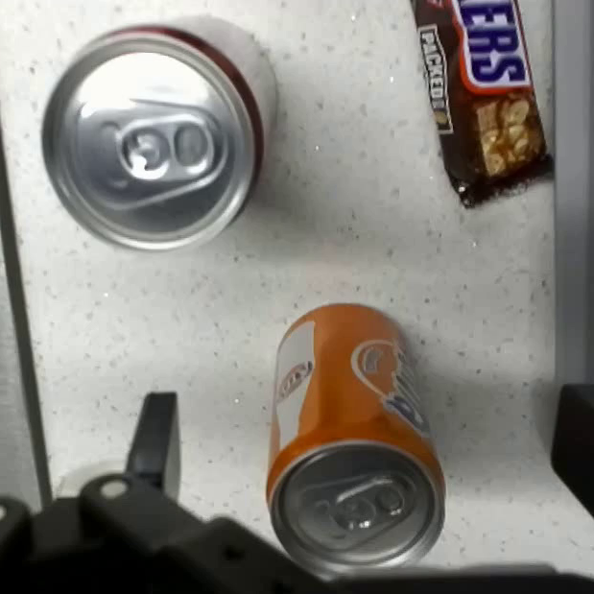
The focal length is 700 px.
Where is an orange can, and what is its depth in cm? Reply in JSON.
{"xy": [354, 383], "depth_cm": 23.3}
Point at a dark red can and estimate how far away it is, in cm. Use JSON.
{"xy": [153, 138], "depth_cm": 17.4}
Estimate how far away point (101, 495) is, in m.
0.111
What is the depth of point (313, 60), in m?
0.259
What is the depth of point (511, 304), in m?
0.292
